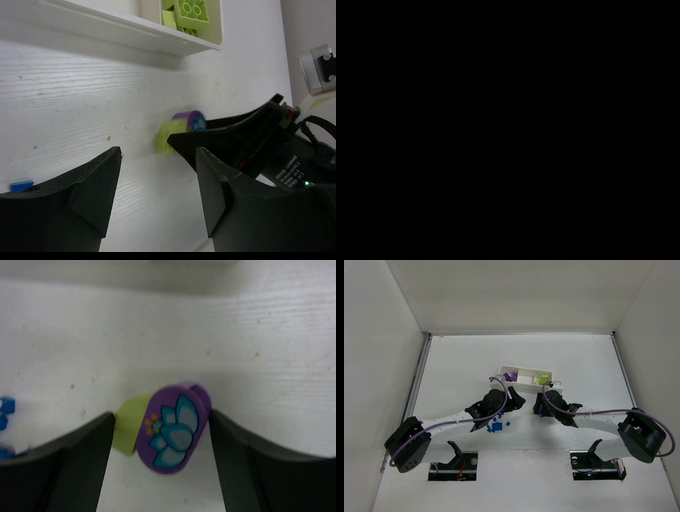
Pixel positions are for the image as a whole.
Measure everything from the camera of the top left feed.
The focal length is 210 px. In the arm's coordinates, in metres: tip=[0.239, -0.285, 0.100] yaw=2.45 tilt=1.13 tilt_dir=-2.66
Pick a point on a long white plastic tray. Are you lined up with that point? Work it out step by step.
Long white plastic tray: at (131, 29)
Where the gripper would land, going straight down: (106, 150)
Offset right in the image ≈ 0.000 m
Offset up in the image ≈ 0.116 m
Image right, in the arm's axes = (cos(yaw), sin(yaw)) = (cos(2.45), sin(2.45)) = (-0.770, 0.638)
Image up, in the arm's axes = (-sin(yaw), cos(yaw)) = (-0.638, -0.770)
Move = offset right × image right + offset up × image up = 0.000 × (-0.770, 0.638) + 0.116 × (-0.638, -0.770) = (-0.074, -0.089) m
Target = tip + move = (0.239, -0.285) + (-0.074, -0.089) = (0.165, -0.374) m
Length of the move = √((-0.074)² + (-0.089)²) = 0.116 m
Lined up (within 0.02 m)? 0.116 ≥ 0.02, so no
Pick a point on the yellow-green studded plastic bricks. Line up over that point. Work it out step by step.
Yellow-green studded plastic bricks: at (191, 10)
Where the gripper would land, going straight down: (106, 150)
Offset right in the image ≈ 0.084 m
Offset up in the image ≈ 0.172 m
Image right, in the arm's axes = (cos(yaw), sin(yaw)) = (cos(2.45), sin(2.45)) = (-0.770, 0.638)
Image up, in the arm's axes = (-sin(yaw), cos(yaw)) = (-0.638, -0.770)
Move = offset right × image right + offset up × image up = 0.084 × (-0.770, 0.638) + 0.172 × (-0.638, -0.770) = (-0.174, -0.079) m
Target = tip + move = (0.239, -0.285) + (-0.174, -0.079) = (0.065, -0.364) m
Length of the move = √((-0.174)² + (-0.079)²) = 0.191 m
Lined up before the move (within 0.02 m)? 0.191 ≥ 0.02, so no
